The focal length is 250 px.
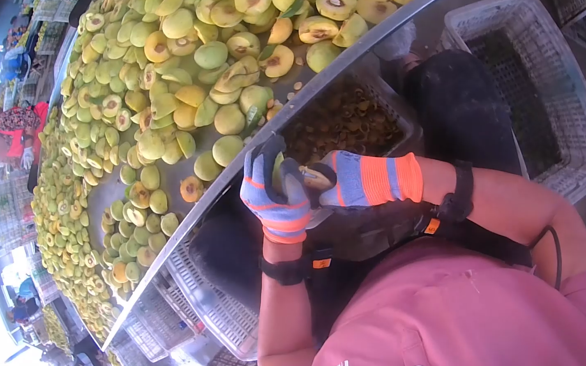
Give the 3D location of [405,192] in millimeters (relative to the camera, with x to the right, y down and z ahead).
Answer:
(124, 8, 261)

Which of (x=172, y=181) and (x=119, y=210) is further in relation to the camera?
(x=119, y=210)

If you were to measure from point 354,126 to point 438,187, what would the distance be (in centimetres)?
48.7

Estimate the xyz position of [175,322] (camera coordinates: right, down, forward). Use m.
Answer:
(-0.650, 0.730, 1.106)

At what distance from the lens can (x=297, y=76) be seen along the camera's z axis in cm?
41.8

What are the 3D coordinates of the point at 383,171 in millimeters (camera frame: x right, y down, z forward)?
(100, -14, 269)

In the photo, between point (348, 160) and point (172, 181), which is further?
point (172, 181)

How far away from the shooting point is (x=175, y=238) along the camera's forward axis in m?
0.487

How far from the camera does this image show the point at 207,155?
453mm

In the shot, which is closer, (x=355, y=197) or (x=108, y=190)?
(x=355, y=197)

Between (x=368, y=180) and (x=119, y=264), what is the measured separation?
73.3 centimetres

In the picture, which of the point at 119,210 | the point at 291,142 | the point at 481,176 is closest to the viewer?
the point at 481,176

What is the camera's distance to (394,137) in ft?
2.302

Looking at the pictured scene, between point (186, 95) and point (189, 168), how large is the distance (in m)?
0.164

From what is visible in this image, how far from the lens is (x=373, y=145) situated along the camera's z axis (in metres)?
0.712

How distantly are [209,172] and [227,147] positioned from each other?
65 millimetres

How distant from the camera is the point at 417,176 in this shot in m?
0.250

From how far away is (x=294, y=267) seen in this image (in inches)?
13.03

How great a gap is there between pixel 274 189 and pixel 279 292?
0.152 m

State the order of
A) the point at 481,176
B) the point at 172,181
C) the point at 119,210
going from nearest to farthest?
the point at 481,176
the point at 172,181
the point at 119,210

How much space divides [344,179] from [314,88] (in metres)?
0.147

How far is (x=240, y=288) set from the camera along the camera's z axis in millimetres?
385

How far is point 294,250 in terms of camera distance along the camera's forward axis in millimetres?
337
